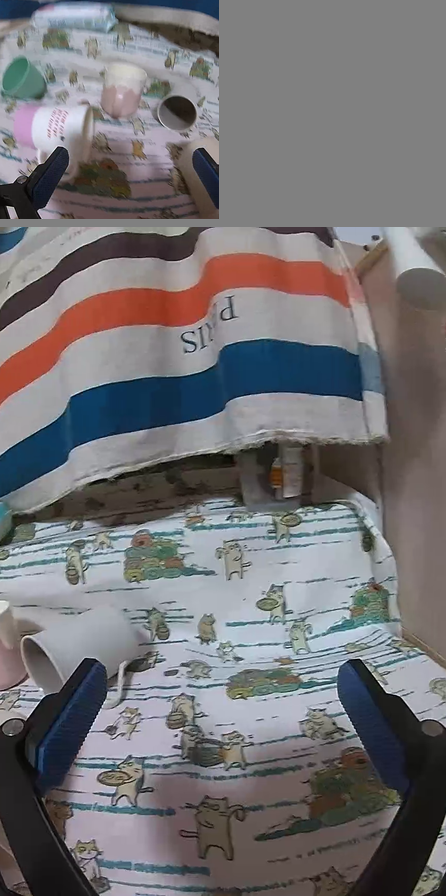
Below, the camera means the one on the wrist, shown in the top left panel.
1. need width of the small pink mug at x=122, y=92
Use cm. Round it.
Probably around 7 cm.
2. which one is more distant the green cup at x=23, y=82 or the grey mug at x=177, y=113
Probably the grey mug.
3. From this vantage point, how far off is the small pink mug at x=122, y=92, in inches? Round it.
Its depth is about 10 in.
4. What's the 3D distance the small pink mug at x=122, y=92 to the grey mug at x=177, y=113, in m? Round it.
Roughly 0.14 m in a straight line.
